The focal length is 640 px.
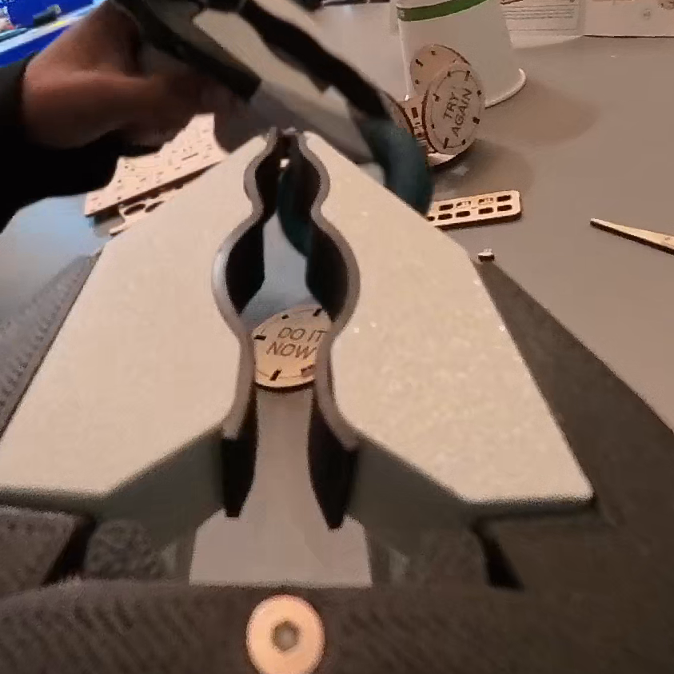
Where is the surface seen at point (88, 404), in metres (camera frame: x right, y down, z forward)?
(-0.029, 0.007, 0.075)

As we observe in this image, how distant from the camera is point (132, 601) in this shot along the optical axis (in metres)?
0.06

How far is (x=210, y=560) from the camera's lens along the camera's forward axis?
0.23 meters

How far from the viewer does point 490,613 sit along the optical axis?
0.06 m

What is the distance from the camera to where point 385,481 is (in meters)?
0.07

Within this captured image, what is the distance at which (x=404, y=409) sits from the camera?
0.08 metres

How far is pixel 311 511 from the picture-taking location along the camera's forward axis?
0.753ft

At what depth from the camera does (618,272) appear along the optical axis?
274mm

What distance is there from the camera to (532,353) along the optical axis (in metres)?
0.08

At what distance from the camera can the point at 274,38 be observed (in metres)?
0.29
